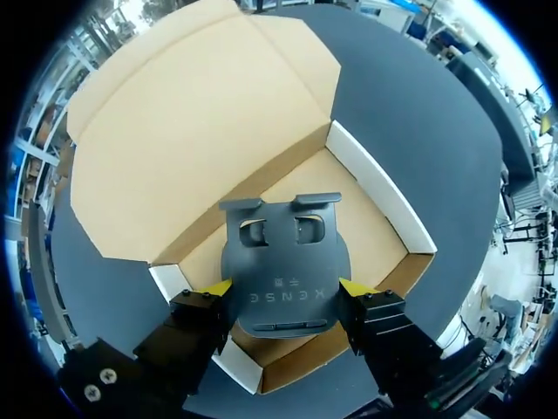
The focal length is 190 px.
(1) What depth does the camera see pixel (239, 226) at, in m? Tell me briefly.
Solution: From the lens, pixel (239, 226) is about 0.103 meters away.
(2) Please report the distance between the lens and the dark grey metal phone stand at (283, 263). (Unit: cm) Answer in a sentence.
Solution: From the viewpoint of this photo, the dark grey metal phone stand at (283, 263) is 10.0 centimeters away.
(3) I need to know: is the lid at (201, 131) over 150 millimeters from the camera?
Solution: no
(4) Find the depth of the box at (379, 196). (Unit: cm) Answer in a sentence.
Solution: From the lens, the box at (379, 196) is about 14.9 centimeters away.
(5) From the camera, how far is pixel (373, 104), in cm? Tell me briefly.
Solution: Pixel (373, 104) is at a depth of 18.6 centimeters.
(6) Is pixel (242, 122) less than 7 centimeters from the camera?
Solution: no
